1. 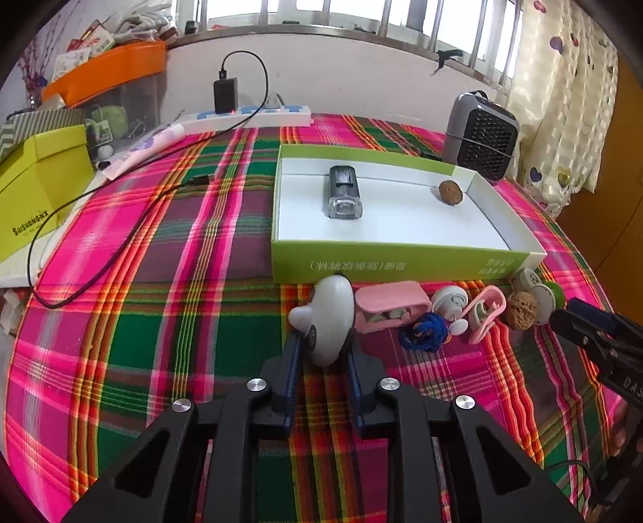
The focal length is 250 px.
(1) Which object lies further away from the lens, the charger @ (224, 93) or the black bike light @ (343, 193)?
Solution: the charger
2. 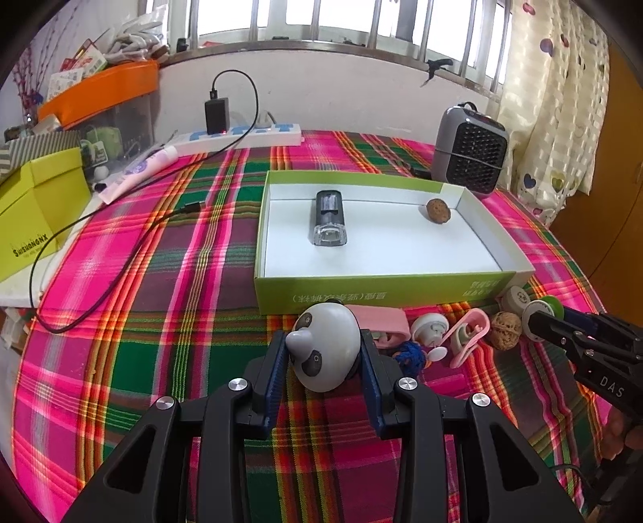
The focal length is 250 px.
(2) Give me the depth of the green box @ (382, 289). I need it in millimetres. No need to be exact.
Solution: about 150 mm
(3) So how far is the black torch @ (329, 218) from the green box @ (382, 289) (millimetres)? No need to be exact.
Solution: about 81 mm
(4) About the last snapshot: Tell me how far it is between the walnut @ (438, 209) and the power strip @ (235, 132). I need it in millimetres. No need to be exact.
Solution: about 349 mm
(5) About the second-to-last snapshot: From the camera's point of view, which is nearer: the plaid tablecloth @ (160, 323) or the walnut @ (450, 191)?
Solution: the plaid tablecloth
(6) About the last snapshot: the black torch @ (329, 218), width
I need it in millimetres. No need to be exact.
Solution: about 25 mm
